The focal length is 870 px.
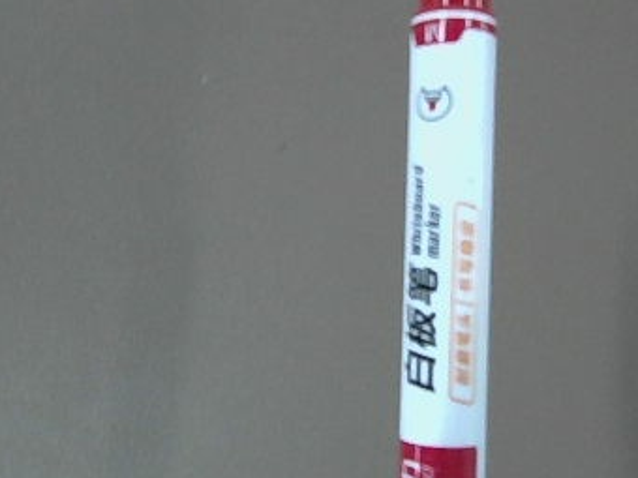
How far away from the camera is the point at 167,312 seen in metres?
0.28

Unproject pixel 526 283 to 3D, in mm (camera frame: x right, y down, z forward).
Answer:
(63, 14, 261)

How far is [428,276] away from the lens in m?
0.13

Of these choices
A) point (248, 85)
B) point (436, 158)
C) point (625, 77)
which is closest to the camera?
point (436, 158)

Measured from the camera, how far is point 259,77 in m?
0.27

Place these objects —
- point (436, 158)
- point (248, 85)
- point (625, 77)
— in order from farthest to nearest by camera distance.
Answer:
1. point (248, 85)
2. point (625, 77)
3. point (436, 158)

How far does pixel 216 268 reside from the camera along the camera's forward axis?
0.916 feet

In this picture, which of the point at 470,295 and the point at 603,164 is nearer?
the point at 470,295

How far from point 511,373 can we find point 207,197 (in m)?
0.11

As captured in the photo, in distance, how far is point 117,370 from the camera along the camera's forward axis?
0.29 m

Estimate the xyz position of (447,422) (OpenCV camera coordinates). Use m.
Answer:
(0.019, 0.028, 0.132)

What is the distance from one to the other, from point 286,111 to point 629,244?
111 millimetres

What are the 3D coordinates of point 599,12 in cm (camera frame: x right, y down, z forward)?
(8.2, -6.6, 24.6)

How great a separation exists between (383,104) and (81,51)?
0.10 m

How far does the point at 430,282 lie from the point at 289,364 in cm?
15.3

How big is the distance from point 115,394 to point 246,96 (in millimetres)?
107

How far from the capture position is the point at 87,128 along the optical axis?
0.28m

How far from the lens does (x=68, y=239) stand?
0.944ft

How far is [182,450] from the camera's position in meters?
0.29

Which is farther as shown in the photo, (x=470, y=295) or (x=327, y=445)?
(x=327, y=445)

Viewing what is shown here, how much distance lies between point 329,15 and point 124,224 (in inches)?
3.66

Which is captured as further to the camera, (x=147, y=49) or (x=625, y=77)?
(x=147, y=49)

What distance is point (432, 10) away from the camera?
0.425 feet
